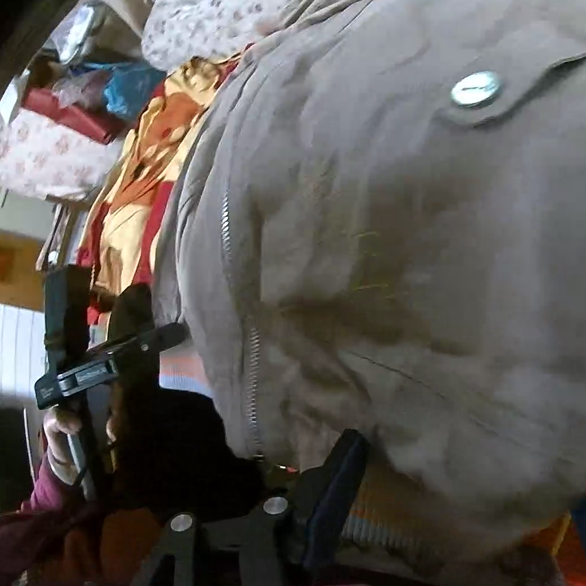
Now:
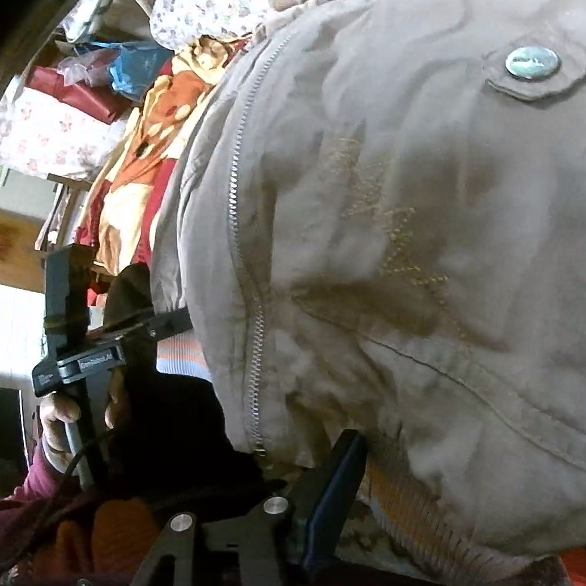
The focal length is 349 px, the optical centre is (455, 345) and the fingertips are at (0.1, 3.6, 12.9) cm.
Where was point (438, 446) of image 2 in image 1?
[414, 444]
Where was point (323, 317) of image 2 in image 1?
[305, 332]
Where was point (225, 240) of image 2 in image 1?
[220, 263]
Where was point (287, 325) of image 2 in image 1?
[277, 340]
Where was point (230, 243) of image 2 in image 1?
[224, 266]
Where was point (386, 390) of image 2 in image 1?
[363, 395]
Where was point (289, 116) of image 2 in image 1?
[271, 148]
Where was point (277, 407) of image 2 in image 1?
[272, 415]
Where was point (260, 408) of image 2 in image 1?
[257, 416]
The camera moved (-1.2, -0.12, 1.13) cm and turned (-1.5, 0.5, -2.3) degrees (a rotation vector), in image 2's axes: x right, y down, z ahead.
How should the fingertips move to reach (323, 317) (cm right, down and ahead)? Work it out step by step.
Match in image 1: (305, 332)
Lens distortion: too large to triangulate
Estimated depth ~ 12.2 cm
Right of the camera ~ -4.9 cm
Down from the camera ~ -1.0 cm
From the fingertips = (right, down, depth) - fingertips = (-4.9, -1.0, 12.2) - (0.1, 3.6, 12.9) = (-5.0, -4.6, -0.7) cm
Between the fingers? no
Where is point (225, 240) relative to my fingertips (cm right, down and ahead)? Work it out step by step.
Match in image 1: (220, 263)
Lens distortion: too large to triangulate
Estimated depth ~ 13.1 cm
Right of the camera ~ -10.7 cm
Down from the camera ~ -4.9 cm
From the fingertips = (right, down, depth) - fingertips = (-10.7, -4.9, 13.1) - (0.1, 3.6, 12.9) = (-10.8, -8.5, 0.2) cm
Between the fingers? no
